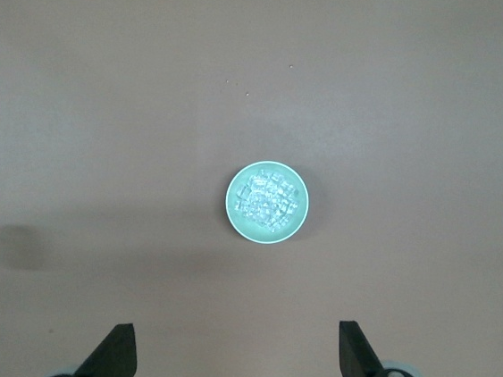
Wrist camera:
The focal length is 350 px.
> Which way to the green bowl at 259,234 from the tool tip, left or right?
right
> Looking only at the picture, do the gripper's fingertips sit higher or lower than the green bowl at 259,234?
lower
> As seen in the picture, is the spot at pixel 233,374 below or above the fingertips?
below
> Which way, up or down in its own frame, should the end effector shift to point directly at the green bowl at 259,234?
down
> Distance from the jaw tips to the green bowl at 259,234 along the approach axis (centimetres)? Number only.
42.5
